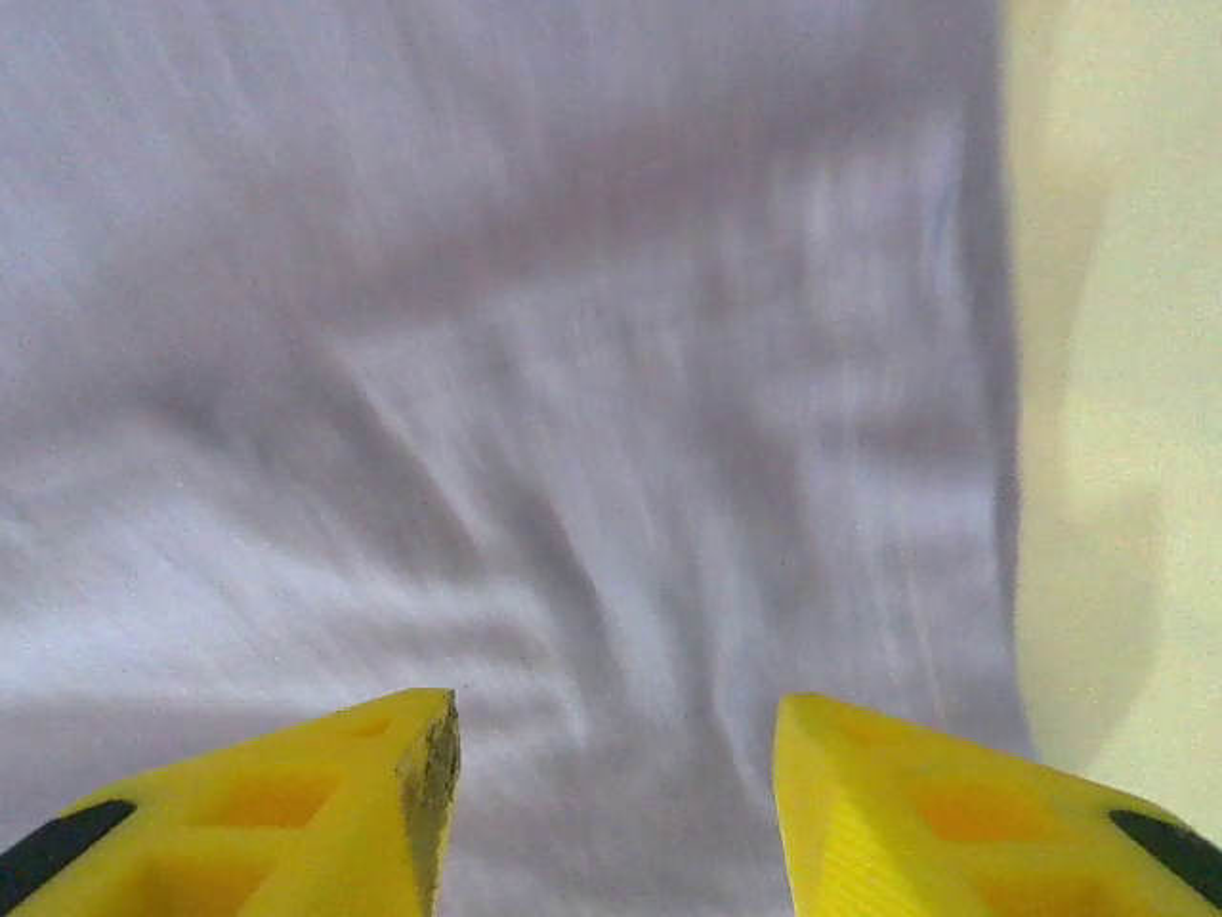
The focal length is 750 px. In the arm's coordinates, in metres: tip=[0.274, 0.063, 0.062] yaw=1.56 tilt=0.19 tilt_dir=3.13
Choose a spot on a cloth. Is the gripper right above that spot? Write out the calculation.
Cloth: at (537, 358)
Going straight down, the gripper lands at: (616, 567)
Gap right in the image ≈ -0.014 m
Gap up in the image ≈ 0.039 m
Image right, in the arm's axes = (cos(yaw), sin(yaw)) = (cos(1.56), sin(1.56)) = (0.011, 1.000)
Image up, in the arm's axes = (-sin(yaw), cos(yaw)) = (-1.000, 0.011)
Move = gap right · image right + gap up · image up = -0.014 · (0.011, 1.000) + 0.039 · (-1.000, 0.011) = (-0.039, -0.014) m
Target = tip + move = (0.274, 0.063) + (-0.039, -0.014) = (0.235, 0.049) m
Distance to move = √((-0.039)² + (-0.014)²) = 0.041 m
Lined up (within 0.02 m)? 0.041 ≥ 0.02, so no
